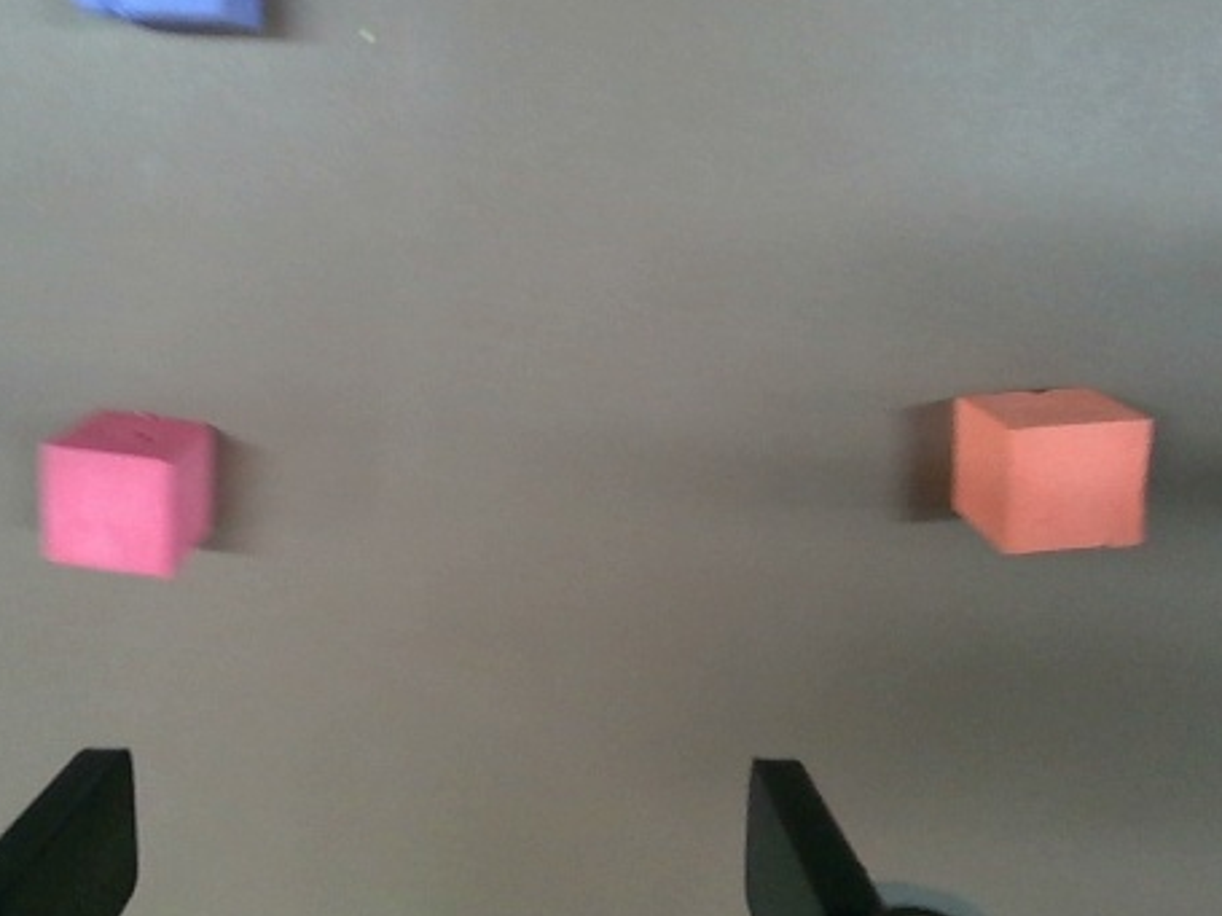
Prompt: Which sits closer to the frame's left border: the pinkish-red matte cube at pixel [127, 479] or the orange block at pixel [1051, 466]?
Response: The pinkish-red matte cube.

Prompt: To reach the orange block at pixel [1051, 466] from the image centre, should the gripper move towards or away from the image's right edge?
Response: Towards.

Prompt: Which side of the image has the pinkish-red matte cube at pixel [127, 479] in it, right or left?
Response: Left.

